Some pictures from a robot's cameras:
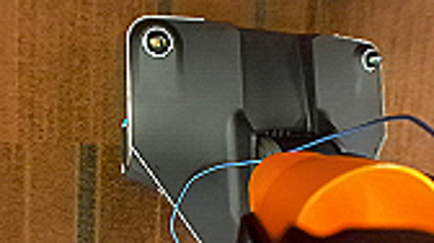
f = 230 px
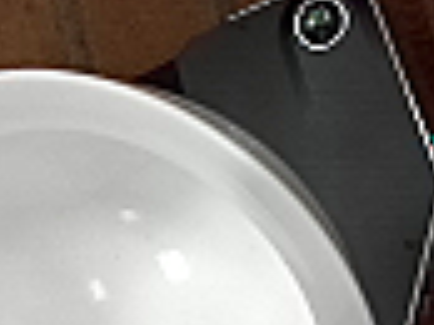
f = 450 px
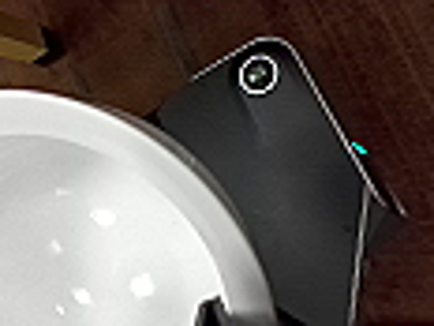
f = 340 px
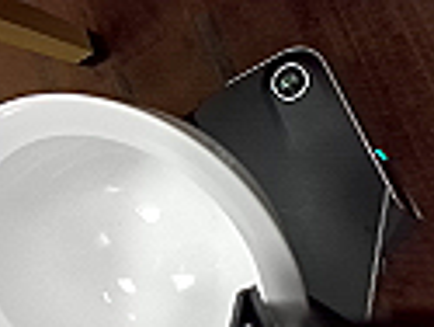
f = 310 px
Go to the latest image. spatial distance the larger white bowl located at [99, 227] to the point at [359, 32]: 685 millimetres
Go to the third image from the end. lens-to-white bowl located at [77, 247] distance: 166 millimetres
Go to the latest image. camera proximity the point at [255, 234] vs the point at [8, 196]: The point at [255, 234]
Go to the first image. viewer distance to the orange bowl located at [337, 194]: 168 millimetres
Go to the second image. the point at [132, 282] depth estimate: 163 millimetres
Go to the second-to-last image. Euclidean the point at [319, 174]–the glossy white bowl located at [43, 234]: 363 millimetres
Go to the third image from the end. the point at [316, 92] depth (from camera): 469 millimetres
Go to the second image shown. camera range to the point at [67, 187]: 159 millimetres
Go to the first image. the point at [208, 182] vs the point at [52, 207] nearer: The point at [208, 182]
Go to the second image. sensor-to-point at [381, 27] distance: 446 millimetres
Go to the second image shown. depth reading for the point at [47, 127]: 148 millimetres
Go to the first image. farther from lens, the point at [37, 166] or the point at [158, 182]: The point at [37, 166]
